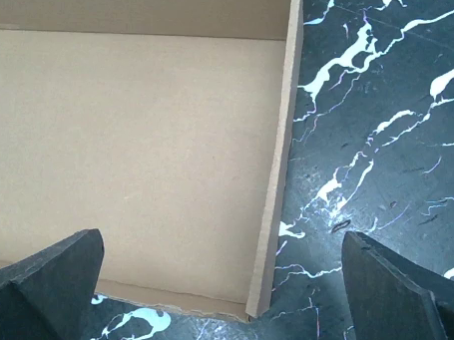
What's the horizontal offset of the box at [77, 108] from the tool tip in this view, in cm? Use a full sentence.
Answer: Centering the tool tip on the box at [77, 108] calls for a sideways translation of 10.9 cm to the left.
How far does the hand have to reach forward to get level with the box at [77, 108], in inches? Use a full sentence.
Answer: The box at [77, 108] lies ahead of the gripper tips, along the gripper axis, by 6.6 in.
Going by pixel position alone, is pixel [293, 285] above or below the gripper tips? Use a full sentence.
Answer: In the 2D image, pixel [293, 285] is below the gripper tips.
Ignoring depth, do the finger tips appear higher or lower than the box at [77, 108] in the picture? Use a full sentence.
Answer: In the picture, the finger tips appear lower than the box at [77, 108].
